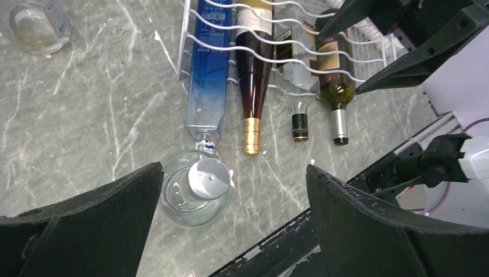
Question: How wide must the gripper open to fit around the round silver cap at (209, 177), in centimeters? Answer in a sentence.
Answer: From the image, the width of the round silver cap at (209, 177) is estimated at 3.2 centimeters.

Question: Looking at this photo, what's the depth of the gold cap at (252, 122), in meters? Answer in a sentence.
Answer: In camera coordinates, the gold cap at (252, 122) has a depth of 0.437 meters.

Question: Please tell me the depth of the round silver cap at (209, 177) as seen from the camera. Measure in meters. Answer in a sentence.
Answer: Looking through the camera, the round silver cap at (209, 177) is about 0.190 meters away.

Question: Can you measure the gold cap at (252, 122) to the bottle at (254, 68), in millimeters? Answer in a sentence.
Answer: The estimated distance from the bottle at (254, 68) to the gold cap at (252, 122) is 98 millimeters.

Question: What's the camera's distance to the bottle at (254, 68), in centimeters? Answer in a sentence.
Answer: In this image, the depth of the bottle at (254, 68) is roughly 44.7 centimeters.

